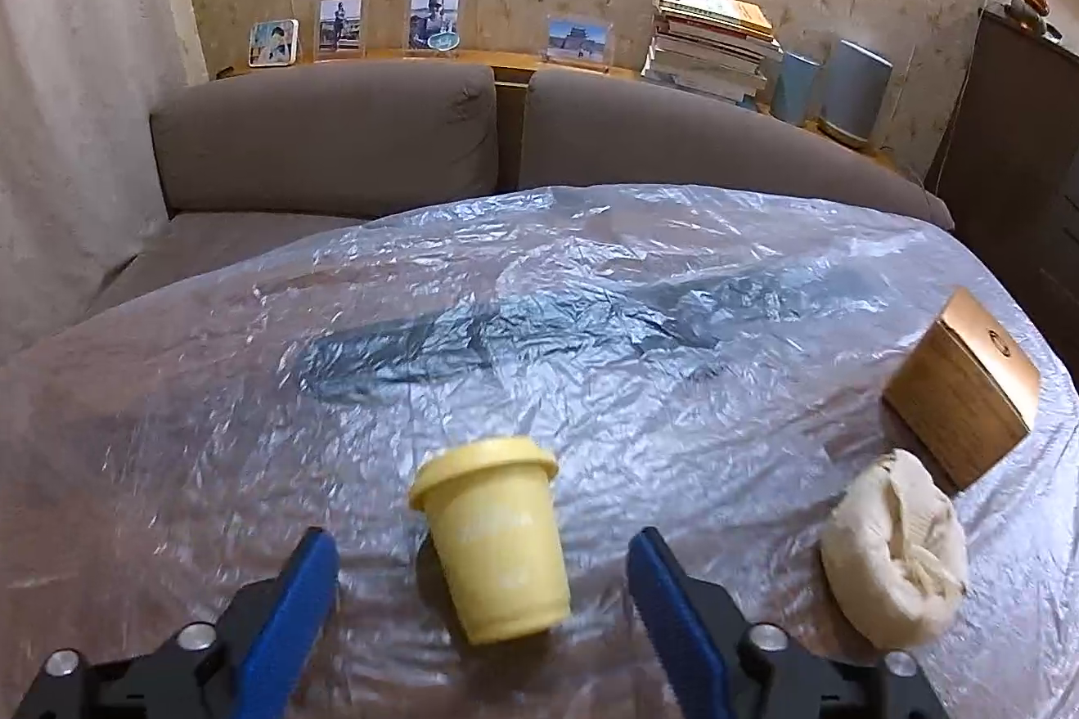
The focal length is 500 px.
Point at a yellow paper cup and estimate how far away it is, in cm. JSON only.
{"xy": [493, 537], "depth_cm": 10.2}
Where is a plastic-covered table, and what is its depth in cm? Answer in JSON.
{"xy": [567, 307], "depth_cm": 17.9}
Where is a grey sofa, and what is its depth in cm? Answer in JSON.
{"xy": [338, 128], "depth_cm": 90.8}
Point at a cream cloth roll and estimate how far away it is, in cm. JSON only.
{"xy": [894, 561], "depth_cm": 9.7}
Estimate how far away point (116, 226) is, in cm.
99.1
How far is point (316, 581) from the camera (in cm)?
9.8
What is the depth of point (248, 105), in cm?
90.5
